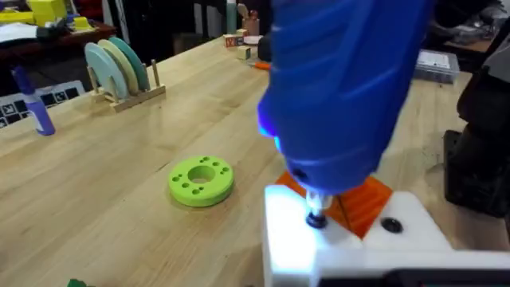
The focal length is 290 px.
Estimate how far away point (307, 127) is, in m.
0.11
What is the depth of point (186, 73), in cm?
74.4
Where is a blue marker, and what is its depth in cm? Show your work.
Position in the image: (45, 127)
Opposite edges: (17, 66), (48, 134)
Apparent span = √((48 - 17)² + (134 - 66)²) = 75 px
Actual span ≈ 11.6 cm
Depth = focal length · actual span / apparent span = 290 · 11.6 / 75 = 44.9 cm
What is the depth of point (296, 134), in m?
0.12
